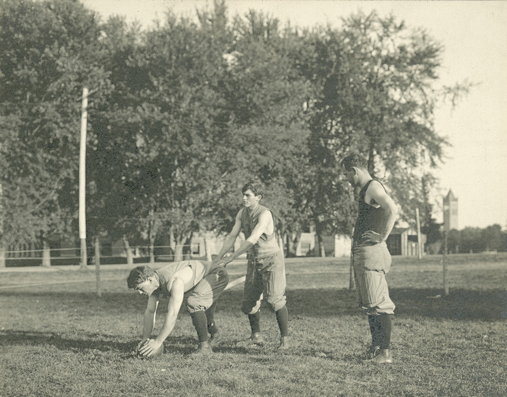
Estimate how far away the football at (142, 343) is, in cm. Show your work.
Edges: (135, 349), (164, 349)
Actual span: about 29.3 cm
Span in the image = 164 - 135 = 29 px
Focal length: about 540 px
Distance from the camera = focal length * actual span / span in the image = 540 * 29.3 / 29 = 545.6 cm
